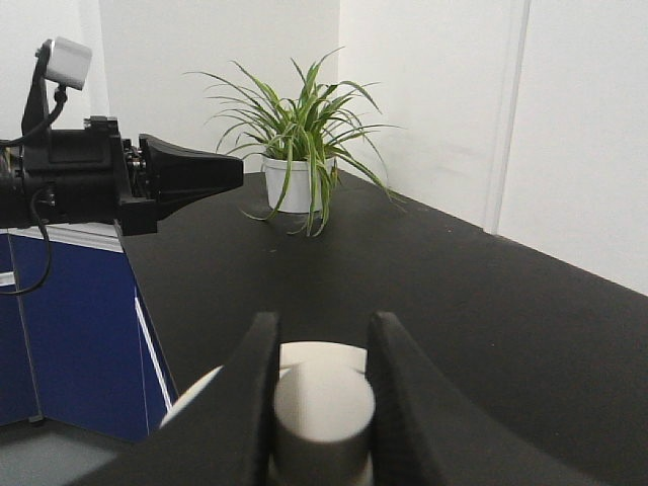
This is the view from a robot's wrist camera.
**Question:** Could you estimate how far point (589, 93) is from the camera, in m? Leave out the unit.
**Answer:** 0.87

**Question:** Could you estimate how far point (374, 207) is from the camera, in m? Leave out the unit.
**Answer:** 1.27

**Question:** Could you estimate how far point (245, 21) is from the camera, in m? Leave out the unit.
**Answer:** 1.42

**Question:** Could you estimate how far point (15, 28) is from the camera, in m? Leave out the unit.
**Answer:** 1.76

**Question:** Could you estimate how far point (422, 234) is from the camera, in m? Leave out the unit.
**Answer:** 1.10

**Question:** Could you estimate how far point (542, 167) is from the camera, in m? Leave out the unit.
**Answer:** 0.98

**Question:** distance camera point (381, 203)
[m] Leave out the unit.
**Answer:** 1.32

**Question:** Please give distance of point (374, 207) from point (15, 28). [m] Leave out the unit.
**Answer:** 1.45

